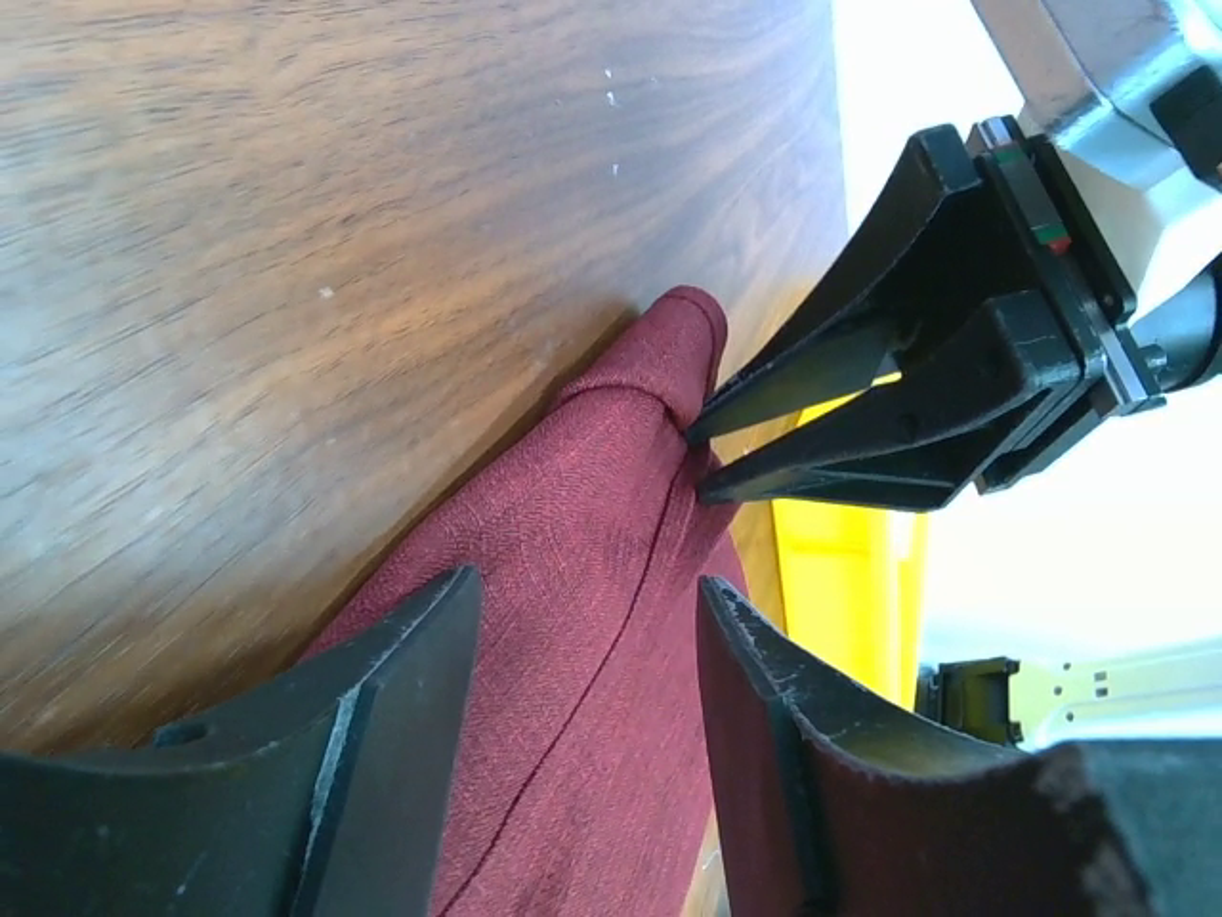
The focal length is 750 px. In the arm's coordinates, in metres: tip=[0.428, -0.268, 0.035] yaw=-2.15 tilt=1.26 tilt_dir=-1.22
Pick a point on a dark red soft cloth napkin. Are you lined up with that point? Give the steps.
Dark red soft cloth napkin: at (579, 801)
Where the gripper would land if it went straight down: (488, 580)
Error right in the picture ≈ 0.035 m
Error up in the picture ≈ -0.059 m
Picture right, in the arm's axes = (cos(yaw), sin(yaw)) = (cos(-2.15), sin(-2.15)) = (-0.547, -0.837)
Picture up, in the arm's axes = (-sin(yaw), cos(yaw)) = (0.837, -0.547)
Move = error right × picture right + error up × picture up = 0.035 × (-0.547, -0.837) + (-0.059) × (0.837, -0.547) = (-0.069, 0.003) m
Target = tip + move = (0.428, -0.268) + (-0.069, 0.003) = (0.359, -0.265) m
Distance to move = √((-0.069)² + 0.003²) = 0.069 m
Lined up (within 0.02 m)? 0.069 ≥ 0.02, so no
